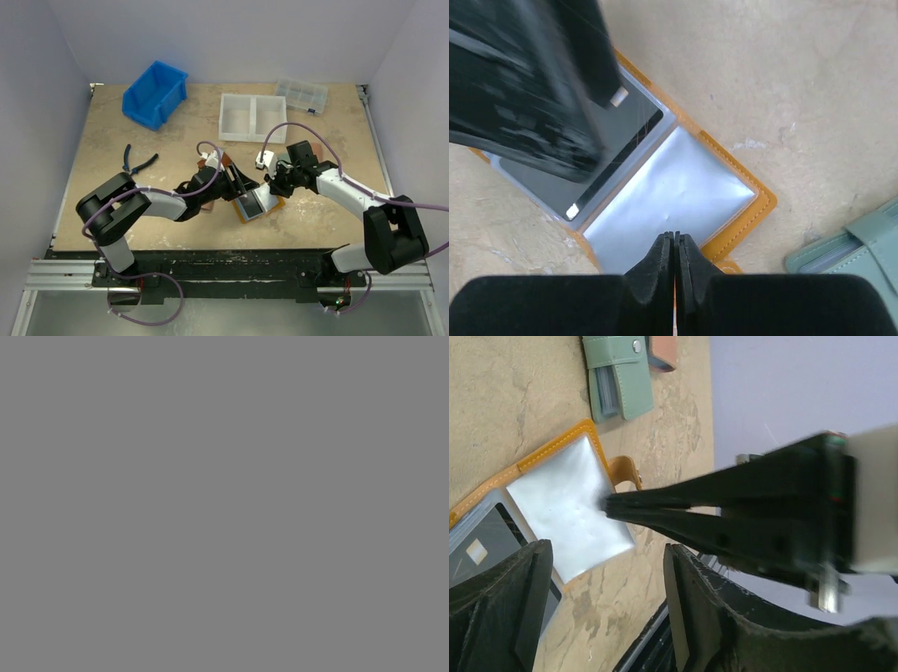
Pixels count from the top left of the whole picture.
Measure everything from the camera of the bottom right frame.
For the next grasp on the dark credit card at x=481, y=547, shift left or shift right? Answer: left
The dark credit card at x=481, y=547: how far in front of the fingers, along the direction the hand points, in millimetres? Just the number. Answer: 12
